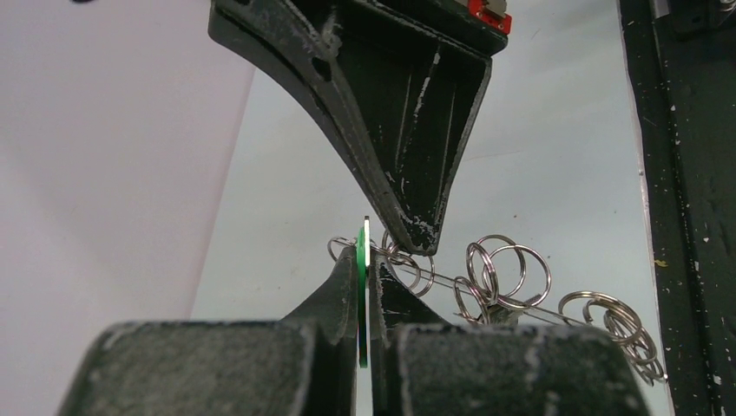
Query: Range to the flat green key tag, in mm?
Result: Approximately 102 mm
